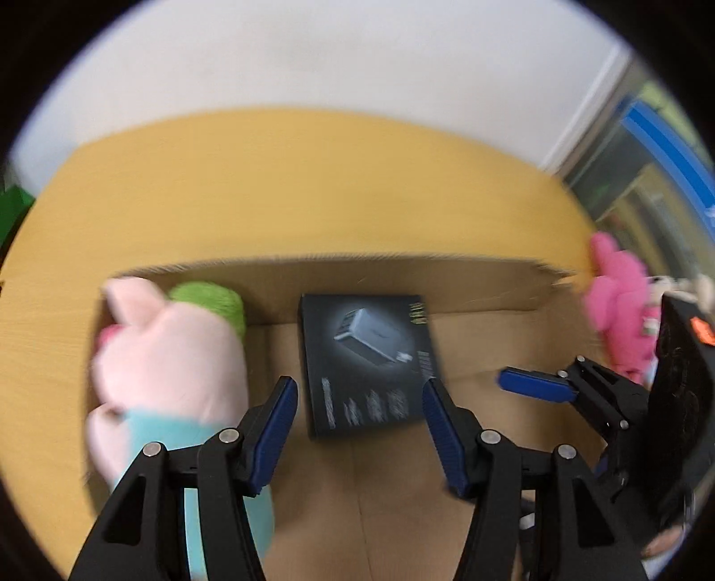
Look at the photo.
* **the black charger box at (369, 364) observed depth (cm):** 19.2
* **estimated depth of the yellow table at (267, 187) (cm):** 32.8
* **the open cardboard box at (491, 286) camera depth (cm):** 26.0
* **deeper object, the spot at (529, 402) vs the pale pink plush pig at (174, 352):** spot at (529, 402)
